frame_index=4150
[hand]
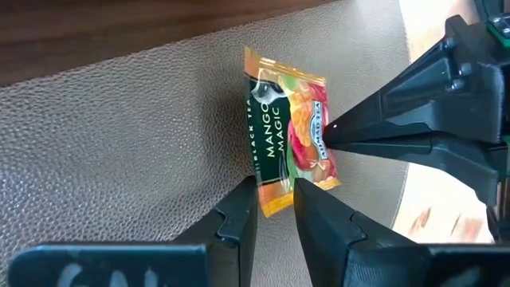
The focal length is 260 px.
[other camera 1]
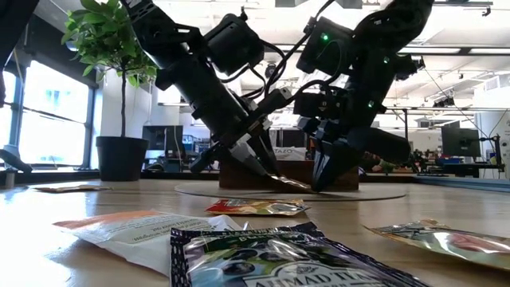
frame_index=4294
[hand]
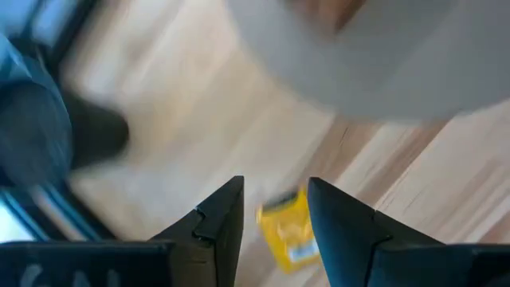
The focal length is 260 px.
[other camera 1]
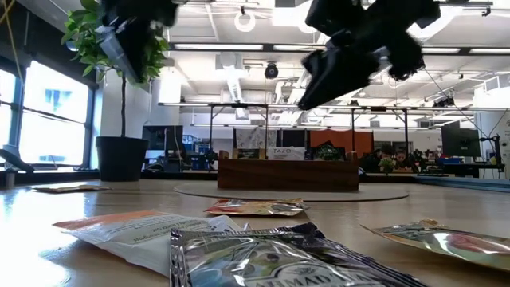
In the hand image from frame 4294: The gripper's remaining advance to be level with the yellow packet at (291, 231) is 130 millimetres.
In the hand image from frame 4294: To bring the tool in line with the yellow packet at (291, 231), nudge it right.
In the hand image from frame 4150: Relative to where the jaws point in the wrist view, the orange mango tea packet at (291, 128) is 21 millimetres up.
